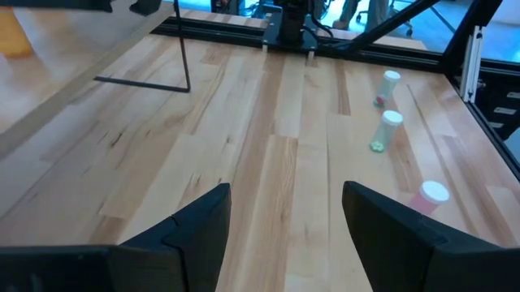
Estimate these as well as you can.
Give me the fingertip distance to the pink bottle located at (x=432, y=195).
roughly 23.0 centimeters
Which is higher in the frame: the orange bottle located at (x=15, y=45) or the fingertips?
the orange bottle located at (x=15, y=45)
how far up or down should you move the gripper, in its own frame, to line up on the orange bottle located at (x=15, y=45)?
up by 6.3 centimeters
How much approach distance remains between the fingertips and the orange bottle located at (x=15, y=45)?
roughly 14.9 centimeters
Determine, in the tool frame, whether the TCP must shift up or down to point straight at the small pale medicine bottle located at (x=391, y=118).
down
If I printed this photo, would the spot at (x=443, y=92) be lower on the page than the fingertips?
no
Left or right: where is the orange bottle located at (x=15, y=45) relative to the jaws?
left
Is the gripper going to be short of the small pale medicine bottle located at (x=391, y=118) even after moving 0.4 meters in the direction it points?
no
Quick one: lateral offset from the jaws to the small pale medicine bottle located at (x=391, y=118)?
right by 16.5 centimeters
